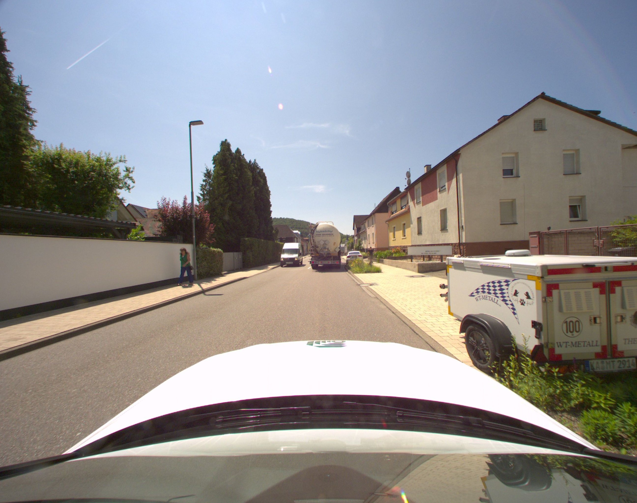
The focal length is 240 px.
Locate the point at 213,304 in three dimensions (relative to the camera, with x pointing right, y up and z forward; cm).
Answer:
(-331, -162, 719)

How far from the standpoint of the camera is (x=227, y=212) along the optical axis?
21903 mm

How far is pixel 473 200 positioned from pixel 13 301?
18498mm

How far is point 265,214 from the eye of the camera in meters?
31.4

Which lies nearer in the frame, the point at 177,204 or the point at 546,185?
the point at 177,204

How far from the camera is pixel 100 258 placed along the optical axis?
7343mm

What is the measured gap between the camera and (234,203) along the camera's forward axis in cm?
2336

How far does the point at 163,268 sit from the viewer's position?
10.2 metres

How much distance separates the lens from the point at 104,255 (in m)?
7.45

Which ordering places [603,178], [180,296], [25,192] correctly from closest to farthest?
[180,296] < [25,192] < [603,178]

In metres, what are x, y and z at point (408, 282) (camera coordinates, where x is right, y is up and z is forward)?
(3.74, -1.38, 10.42)

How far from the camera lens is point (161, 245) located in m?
10.0

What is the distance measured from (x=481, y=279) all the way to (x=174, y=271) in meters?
11.8

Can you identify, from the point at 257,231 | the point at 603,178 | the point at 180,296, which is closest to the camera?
the point at 180,296

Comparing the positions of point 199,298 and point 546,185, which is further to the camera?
point 546,185

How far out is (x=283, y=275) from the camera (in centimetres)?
1555

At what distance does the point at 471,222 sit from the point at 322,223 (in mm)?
9941

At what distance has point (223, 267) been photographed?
621 inches

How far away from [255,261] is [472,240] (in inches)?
706

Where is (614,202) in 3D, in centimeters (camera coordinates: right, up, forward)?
(1708, 274, 1394)

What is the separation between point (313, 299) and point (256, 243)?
1683 centimetres

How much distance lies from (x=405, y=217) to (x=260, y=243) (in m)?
15.2

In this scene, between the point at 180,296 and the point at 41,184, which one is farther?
the point at 41,184
